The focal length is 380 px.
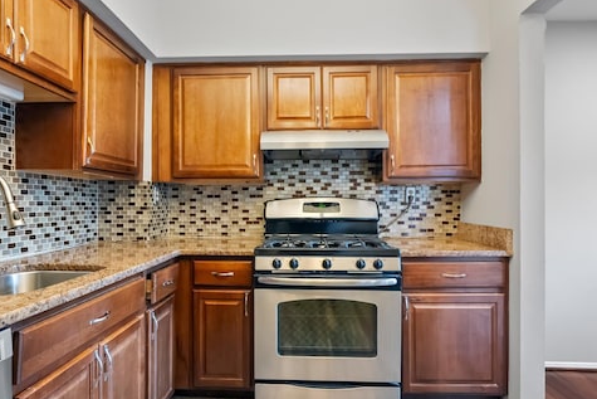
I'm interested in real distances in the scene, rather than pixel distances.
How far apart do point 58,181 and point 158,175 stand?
58 centimetres

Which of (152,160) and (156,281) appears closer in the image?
(156,281)

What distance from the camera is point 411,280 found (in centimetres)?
215

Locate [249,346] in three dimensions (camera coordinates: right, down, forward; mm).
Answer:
(-281, 839, 2122)

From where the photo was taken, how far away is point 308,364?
200cm

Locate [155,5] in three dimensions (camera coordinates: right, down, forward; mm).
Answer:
(-889, -1191, 2381)

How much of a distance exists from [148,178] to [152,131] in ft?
1.01

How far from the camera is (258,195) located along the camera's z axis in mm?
2761

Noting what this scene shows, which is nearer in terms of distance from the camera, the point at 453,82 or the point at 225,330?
the point at 225,330

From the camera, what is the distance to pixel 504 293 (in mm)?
2143

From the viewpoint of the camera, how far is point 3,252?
1656 millimetres

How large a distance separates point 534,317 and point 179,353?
1938 mm

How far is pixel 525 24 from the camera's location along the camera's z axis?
2071 millimetres

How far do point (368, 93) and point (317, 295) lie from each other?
1.34 metres

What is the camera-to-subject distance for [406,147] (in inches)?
98.6

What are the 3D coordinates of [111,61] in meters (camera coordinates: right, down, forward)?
(-1.00, -0.73, 2.03)

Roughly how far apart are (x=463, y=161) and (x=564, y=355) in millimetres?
1562

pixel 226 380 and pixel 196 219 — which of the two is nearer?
pixel 226 380

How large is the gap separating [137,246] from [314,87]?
4.92ft

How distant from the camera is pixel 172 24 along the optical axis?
2.46 metres

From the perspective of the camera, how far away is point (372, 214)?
2609mm
